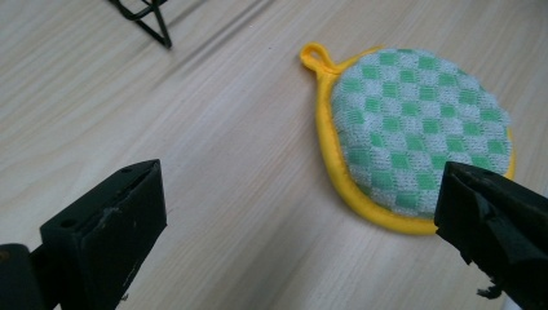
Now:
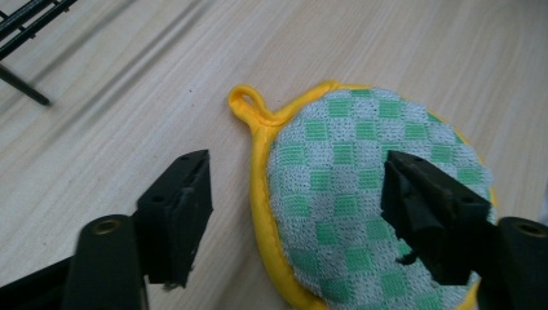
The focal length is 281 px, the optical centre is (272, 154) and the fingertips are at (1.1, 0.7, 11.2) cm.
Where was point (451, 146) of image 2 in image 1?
[476, 92]
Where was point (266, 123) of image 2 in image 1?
[330, 71]
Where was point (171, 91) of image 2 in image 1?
[255, 47]
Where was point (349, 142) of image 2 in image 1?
[394, 83]
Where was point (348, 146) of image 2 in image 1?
[393, 85]
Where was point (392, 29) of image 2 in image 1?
[430, 15]
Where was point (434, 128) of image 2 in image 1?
[462, 77]
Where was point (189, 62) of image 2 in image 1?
[269, 28]
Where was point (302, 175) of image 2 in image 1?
[359, 98]
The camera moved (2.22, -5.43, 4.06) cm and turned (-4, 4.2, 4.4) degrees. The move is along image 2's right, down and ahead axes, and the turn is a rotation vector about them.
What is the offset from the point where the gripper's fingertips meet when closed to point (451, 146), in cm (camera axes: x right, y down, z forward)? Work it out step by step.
Match in image 1: (476, 92)
Lens distortion: small
Corrected for the turn = (476, 92) rotated by (4, -4.2, -4.4) degrees = (444, 60)
Shift in y = 60 − 146 = -86 px
Pixels from centre = 60 − 154 = -94 px
Depth = (focal length × move down − pixels from centre × move ahead) ÷ shift = (281 × (-5.43) − (-94) × 4.06) ÷ (-86) = (-1525.83 − (-381.64)) ÷ (-86) = -1144.19 ÷ (-86) = 13.3 cm
Right of the camera = (x − centre x) × depth ÷ focal length = (451 − 272) × 13.3 ÷ 281 = 8.5 cm
Down from the camera = (y − centre y) × depth ÷ focal length = (146 − 154) × 13.3 ÷ 281 = -0.4 cm
Offset = (right, down, depth) − fingertips = (8.5, -0.4, 13.3) − (1.1, 0.7, 11.2) = (7.4, -1.1, 2.1) cm
Would closing now pinch that exact spot? no
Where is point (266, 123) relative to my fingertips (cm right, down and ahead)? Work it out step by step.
Match in image 1: (330, 71)
Lens distortion: small
Corrected for the turn = (330, 71) rotated by (4, -4.2, -4.4) degrees = (303, 47)
Shift in y = 47 − 123 = -76 px
Pixels from centre = 47 − 154 = -107 px
Depth = (focal length × move down − pixels from centre × move ahead) ÷ shift = (281 × (-5.43) − (-107) × 4.06) ÷ (-76) = (-1525.83 − (-434.42)) ÷ (-76) = -1091.41 ÷ (-76) = 14.4 cm
Right of the camera = (x − centre x) × depth ÷ focal length = (266 − 272) × 14.4 ÷ 281 = -0.3 cm
Down from the camera = (y − centre y) × depth ÷ focal length = (123 − 154) × 14.4 ÷ 281 = -1.6 cm
Offset = (right, down, depth) − fingertips = (-0.3, -1.6, 14.4) − (1.1, 0.7, 11.2) = (-1.4, -2.3, 3.2) cm
Would closing now pinch that exact spot? no
